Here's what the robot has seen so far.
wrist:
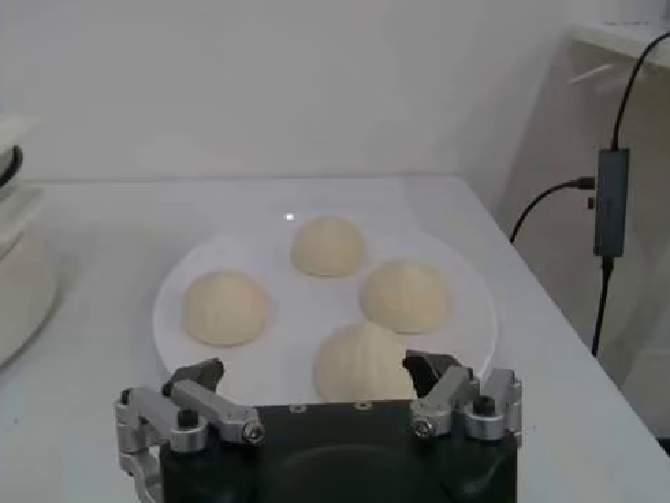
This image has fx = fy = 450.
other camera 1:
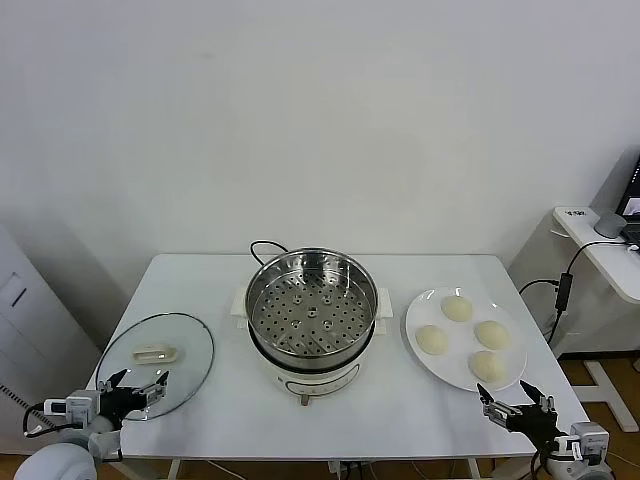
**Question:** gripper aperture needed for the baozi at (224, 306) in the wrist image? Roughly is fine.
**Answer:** 8 centimeters

